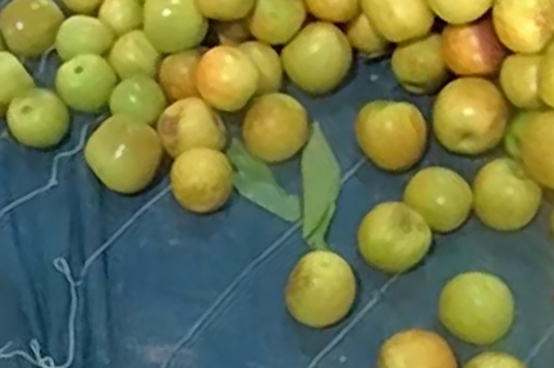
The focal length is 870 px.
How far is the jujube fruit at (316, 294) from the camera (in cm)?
45.6
